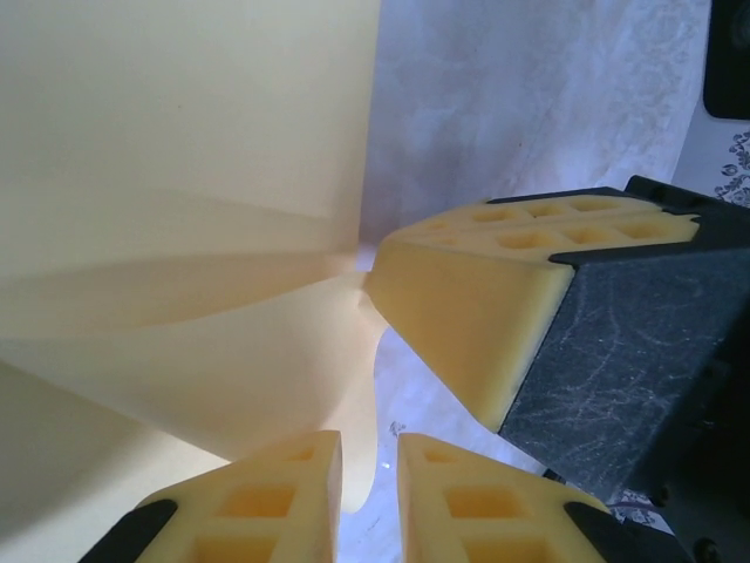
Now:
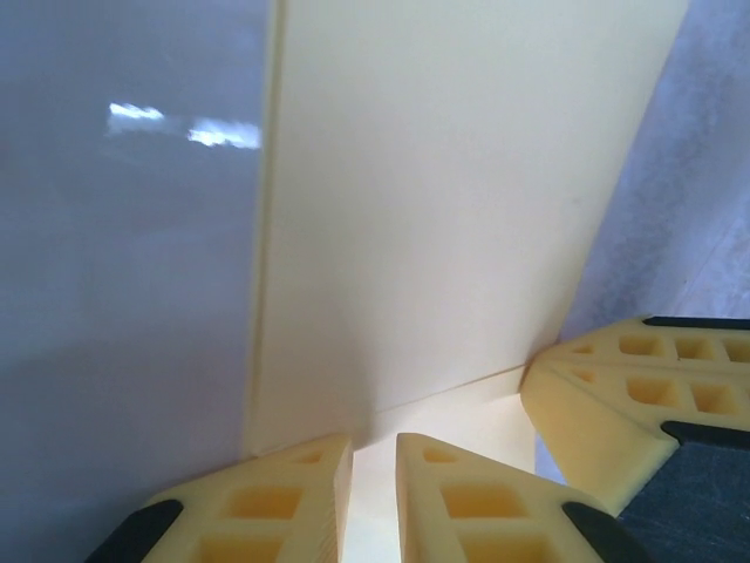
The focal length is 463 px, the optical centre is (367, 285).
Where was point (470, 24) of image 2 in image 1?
out of view
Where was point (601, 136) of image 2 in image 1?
out of view
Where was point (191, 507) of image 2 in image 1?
on the gripper
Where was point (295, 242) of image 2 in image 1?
out of view
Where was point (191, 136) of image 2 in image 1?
out of view
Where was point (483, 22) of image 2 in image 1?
out of view
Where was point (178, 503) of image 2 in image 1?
on the gripper
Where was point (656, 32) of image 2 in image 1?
out of view
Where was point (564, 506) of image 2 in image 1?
on the gripper
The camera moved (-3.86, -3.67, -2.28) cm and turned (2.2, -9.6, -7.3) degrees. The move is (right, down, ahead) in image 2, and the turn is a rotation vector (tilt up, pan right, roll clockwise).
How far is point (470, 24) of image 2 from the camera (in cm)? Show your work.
In image 1: out of view, so can't triangulate
Depth by eye ≈ 7.0 cm
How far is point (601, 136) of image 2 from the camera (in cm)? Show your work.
In image 1: out of view, so can't triangulate
Depth by eye ≈ 10.7 cm
